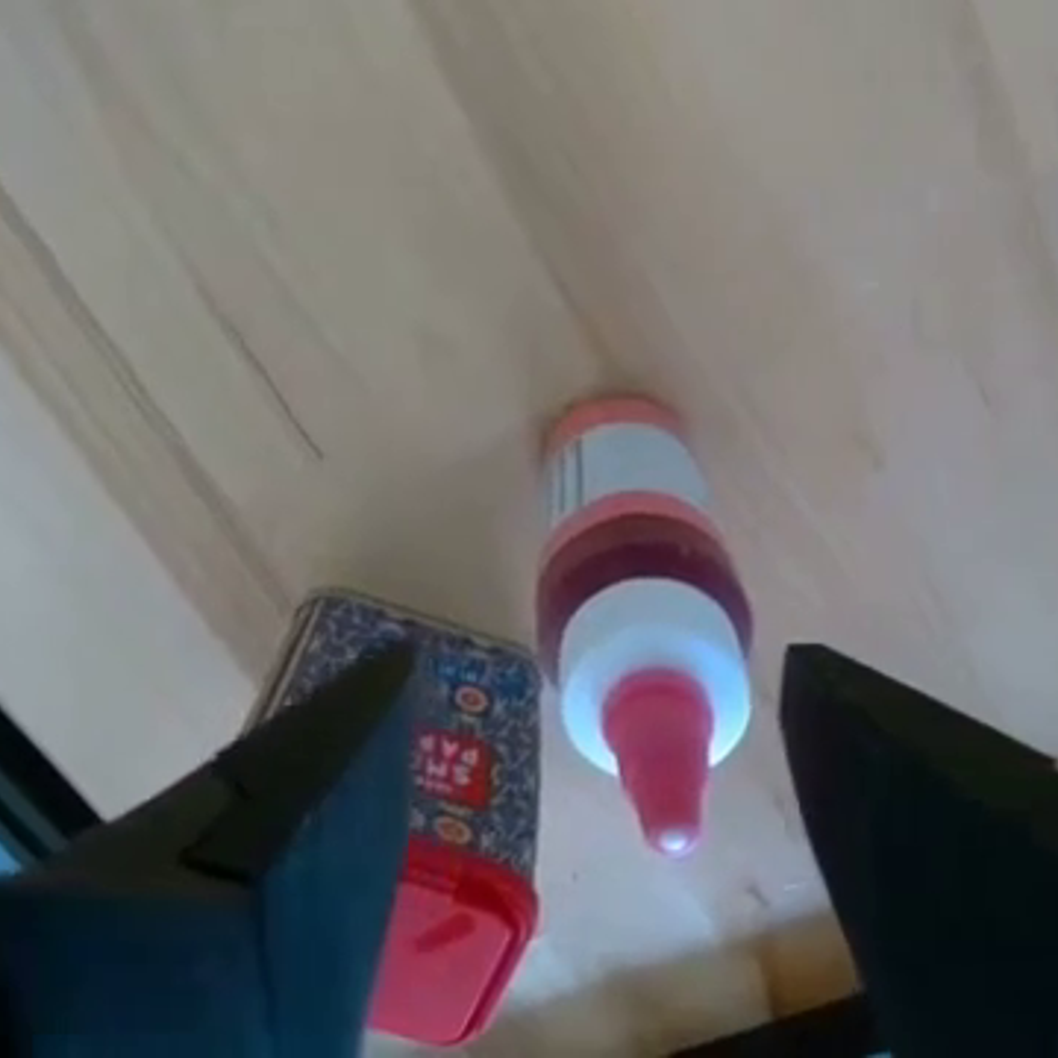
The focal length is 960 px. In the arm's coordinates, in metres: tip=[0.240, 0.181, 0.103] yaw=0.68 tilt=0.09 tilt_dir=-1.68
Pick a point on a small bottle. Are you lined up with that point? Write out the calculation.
Small bottle: pixel (648, 618)
Going straight down, the gripper lands at: (607, 510)
Gap right in the picture ≈ 0.005 m
Gap up in the picture ≈ -0.007 m
Picture right, in the arm's axes = (cos(yaw), sin(yaw)) = (cos(0.68), sin(0.68)) = (0.778, 0.629)
Picture up, in the arm's axes = (-sin(yaw), cos(yaw)) = (-0.629, 0.778)
Move = gap right · picture right + gap up · picture up = 0.005 · (0.778, 0.629) + (-0.007) · (-0.629, 0.778) = (0.008, -0.002) m
New position = tip + move = (0.240, 0.181) + (0.008, -0.002) = (0.248, 0.179) m
Length of the move = √(0.008² + (-0.002)²) = 0.008 m
Lined up (within 0.02 m)? 0.008 < 0.02, so yes
